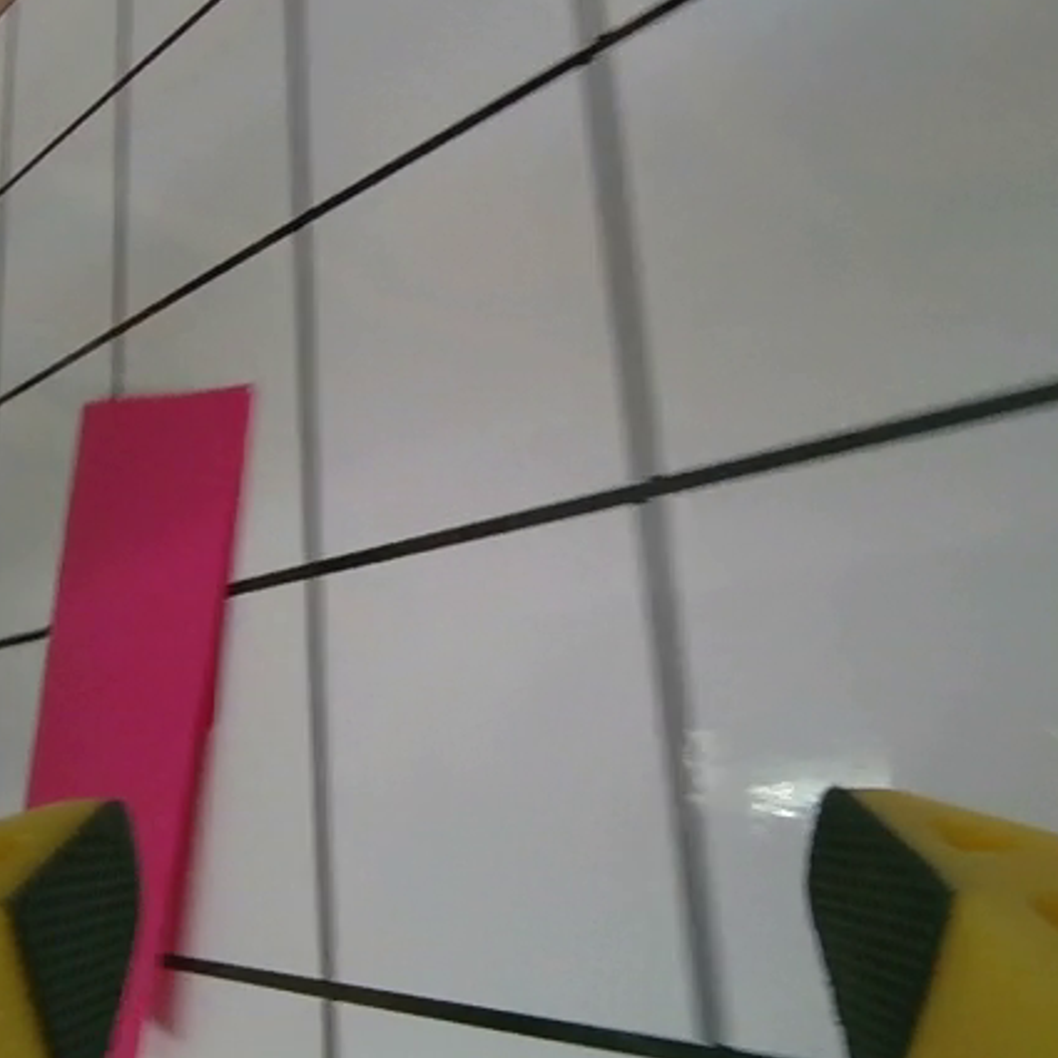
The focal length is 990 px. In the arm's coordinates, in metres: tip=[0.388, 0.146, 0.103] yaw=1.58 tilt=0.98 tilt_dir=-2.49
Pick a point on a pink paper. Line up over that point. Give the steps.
Pink paper: at (158, 484)
Going straight down, the gripper lands at: (851, 797)
Error right in the picture: about -0.204 m
Error up in the picture: about 0.091 m
Picture right, in the arm's axes = (cos(yaw), sin(yaw)) = (cos(1.58), sin(1.58)) = (-0.009, 1.000)
Picture up, in the arm's axes = (-sin(yaw), cos(yaw)) = (-1.000, -0.009)
Move = error right * picture right + error up * picture up = -0.204 * (-0.009, 1.000) + 0.091 * (-1.000, -0.009) = (-0.089, -0.205) m
Target = tip + move = (0.388, 0.146) + (-0.089, -0.205) = (0.299, -0.059) m
Length of the move = sqrt((-0.089)^2 + (-0.205)^2) = 0.223 m
Already lined up (within 0.02 m)? 0.223 >= 0.02, so no
